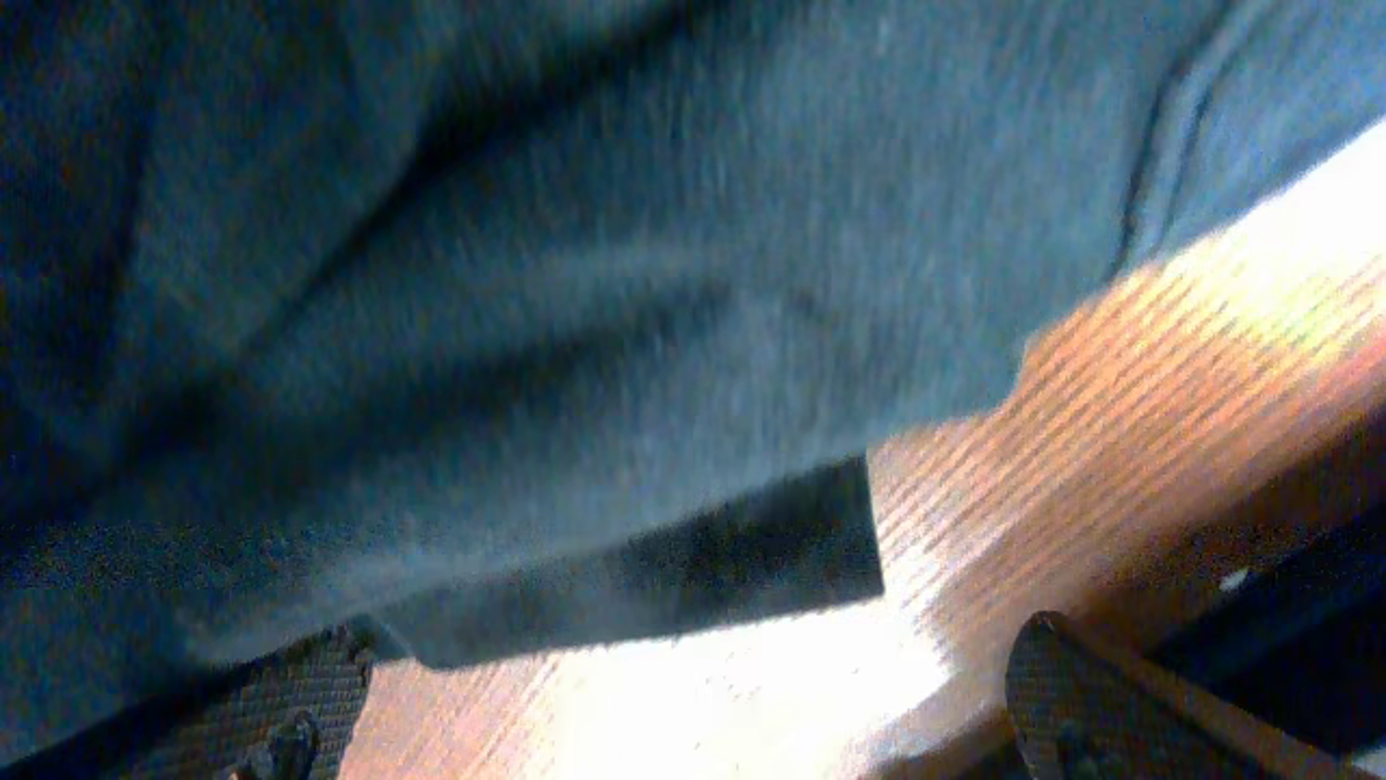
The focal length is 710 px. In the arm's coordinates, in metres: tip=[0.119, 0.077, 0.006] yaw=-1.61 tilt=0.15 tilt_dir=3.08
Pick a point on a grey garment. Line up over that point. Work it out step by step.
Grey garment: at (488, 274)
Where the gripper would land: (686, 575)
Error right in the image ≈ -0.024 m
Error up in the image ≈ 0.047 m
Image right, in the arm's axes = (cos(yaw), sin(yaw)) = (cos(-1.61), sin(-1.61)) = (-0.039, -0.999)
Image up, in the arm's axes = (-sin(yaw), cos(yaw)) = (0.999, -0.039)
Move = error right × image right + error up × image up = -0.024 × (-0.039, -0.999) + 0.047 × (0.999, -0.039) = (0.048, 0.022) m
Target = tip + move = (0.119, 0.077) + (0.048, 0.022) = (0.167, 0.099) m
Distance to move = √(0.048² + 0.022²) = 0.053 m
Lined up already (within 0.02 m)? 0.053 ≥ 0.02, so no
